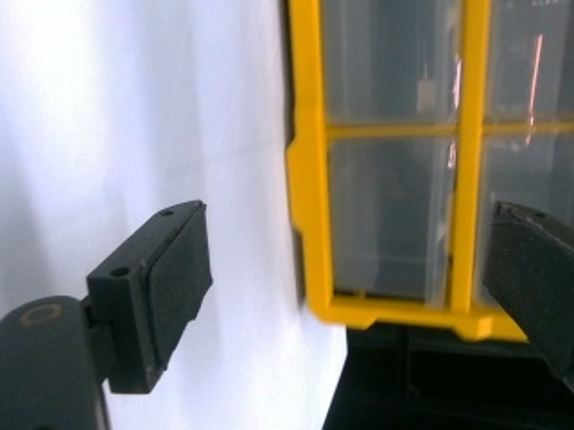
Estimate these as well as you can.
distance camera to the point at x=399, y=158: 9.5 in.
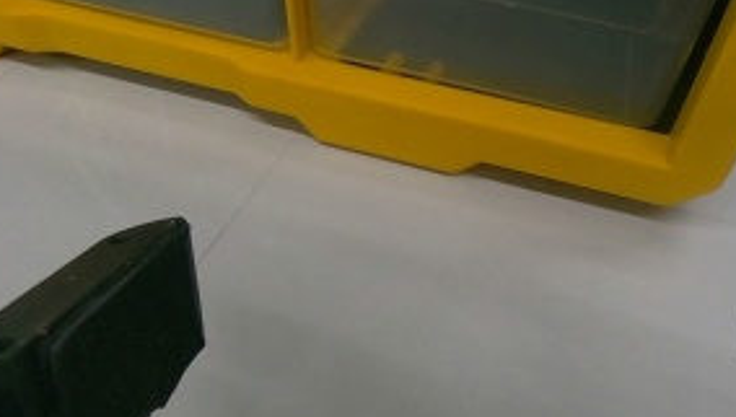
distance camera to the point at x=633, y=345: 5.5 in.
